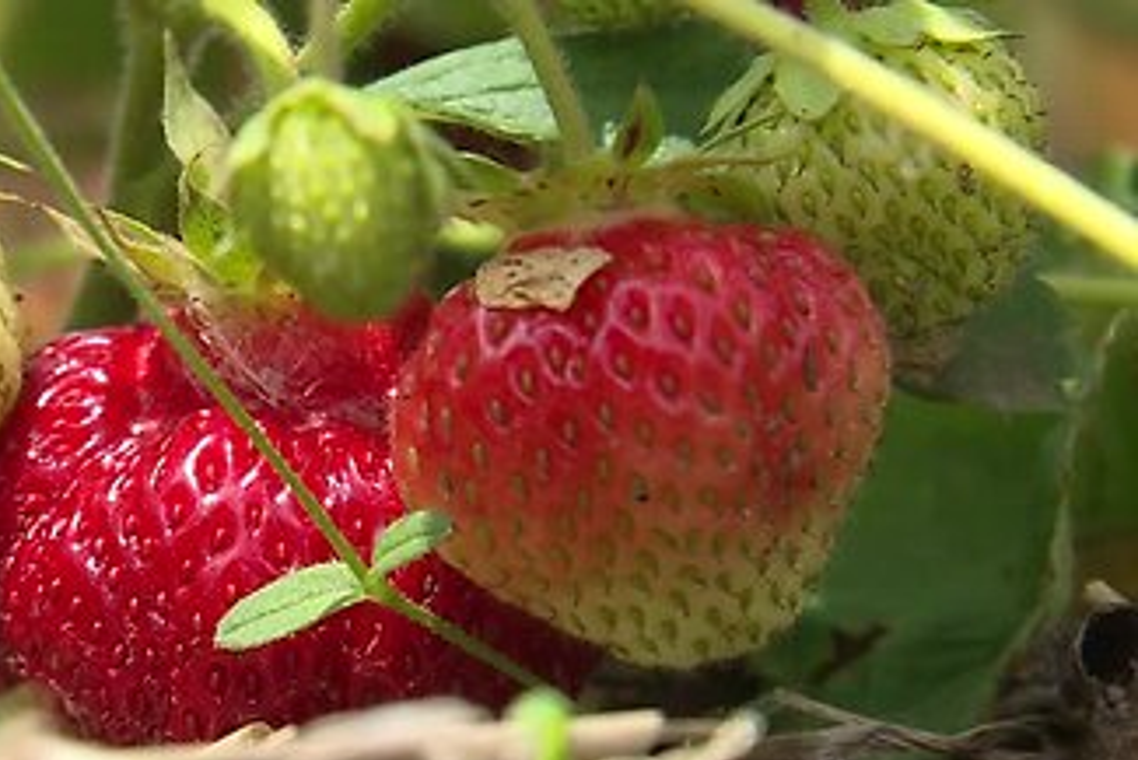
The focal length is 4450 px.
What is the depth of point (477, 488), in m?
0.265
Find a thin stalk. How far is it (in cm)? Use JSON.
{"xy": [208, 376], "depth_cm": 26.0}
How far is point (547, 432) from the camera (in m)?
0.262
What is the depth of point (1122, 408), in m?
0.327
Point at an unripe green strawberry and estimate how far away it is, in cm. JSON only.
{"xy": [646, 429], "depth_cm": 26.1}
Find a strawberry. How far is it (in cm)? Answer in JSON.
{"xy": [183, 544], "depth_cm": 28.0}
